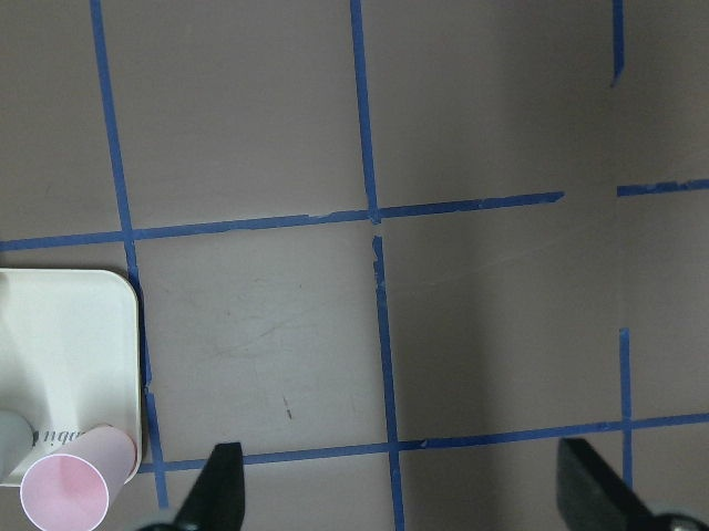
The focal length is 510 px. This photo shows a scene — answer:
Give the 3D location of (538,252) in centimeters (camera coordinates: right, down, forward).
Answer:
(17.9, -1.5, 50.6)

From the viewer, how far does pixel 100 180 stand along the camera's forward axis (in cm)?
49.3

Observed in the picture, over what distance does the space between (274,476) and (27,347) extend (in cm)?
27.8

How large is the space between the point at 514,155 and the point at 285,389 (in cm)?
32.4

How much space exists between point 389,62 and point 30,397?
1.589ft

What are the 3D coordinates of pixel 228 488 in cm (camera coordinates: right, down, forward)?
(-3.3, 5.6, 13.1)

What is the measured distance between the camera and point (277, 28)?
1.567 ft

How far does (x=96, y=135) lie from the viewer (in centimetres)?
48.8

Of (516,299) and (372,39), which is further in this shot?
(516,299)

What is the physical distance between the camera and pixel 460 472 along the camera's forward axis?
533 mm

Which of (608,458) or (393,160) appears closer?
(393,160)

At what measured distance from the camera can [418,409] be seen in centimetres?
52.5

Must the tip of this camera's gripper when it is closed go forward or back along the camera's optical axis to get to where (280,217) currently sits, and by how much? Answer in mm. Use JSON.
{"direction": "forward", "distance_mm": 339}

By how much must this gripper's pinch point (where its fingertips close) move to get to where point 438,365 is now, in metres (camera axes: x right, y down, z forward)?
(0.069, 0.042, 0.359)

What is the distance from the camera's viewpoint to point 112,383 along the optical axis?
1.684 ft

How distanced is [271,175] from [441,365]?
253mm

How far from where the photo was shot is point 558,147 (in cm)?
49.4

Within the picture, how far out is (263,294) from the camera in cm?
50.8

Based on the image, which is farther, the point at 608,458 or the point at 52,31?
the point at 608,458

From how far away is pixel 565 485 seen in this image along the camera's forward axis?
14.1cm

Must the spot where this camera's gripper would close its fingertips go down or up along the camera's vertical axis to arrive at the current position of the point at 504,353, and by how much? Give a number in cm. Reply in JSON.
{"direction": "down", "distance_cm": 2.9}

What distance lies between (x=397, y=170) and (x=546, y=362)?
0.245 metres

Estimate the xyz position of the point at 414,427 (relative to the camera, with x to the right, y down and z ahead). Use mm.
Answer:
(59, 164, 527)

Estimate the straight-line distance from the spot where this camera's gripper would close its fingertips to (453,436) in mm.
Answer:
396

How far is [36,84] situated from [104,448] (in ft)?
1.136
